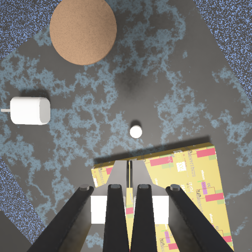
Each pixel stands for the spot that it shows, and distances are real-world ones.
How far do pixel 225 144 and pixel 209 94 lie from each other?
0.077 m

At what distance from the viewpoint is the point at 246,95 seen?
25.1 centimetres

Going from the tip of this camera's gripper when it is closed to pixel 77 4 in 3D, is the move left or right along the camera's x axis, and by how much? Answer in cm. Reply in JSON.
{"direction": "left", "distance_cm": 7.1}

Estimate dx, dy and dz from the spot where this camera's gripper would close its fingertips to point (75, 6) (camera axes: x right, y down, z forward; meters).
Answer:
(-0.076, -0.205, 0.116)

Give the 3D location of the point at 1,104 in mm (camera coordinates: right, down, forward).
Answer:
(-201, -34, 287)

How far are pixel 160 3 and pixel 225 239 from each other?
345 mm

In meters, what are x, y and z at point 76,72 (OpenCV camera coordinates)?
(-0.075, -0.081, 0.270)

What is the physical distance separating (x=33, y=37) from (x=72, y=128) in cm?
14.9

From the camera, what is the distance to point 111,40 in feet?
0.840

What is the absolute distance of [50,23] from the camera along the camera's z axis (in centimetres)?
26.2

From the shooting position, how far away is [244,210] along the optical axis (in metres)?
0.268

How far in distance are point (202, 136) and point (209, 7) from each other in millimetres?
179

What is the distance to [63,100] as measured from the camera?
0.906 ft

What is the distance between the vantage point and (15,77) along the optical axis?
0.917 feet

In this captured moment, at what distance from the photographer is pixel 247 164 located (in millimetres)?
261

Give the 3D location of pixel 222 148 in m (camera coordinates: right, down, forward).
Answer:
(0.141, 0.033, 0.262)

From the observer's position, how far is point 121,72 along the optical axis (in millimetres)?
263

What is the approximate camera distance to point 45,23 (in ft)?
0.875

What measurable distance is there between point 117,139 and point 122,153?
24 millimetres

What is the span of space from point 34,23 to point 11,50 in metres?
0.054

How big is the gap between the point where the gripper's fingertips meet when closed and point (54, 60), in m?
0.217
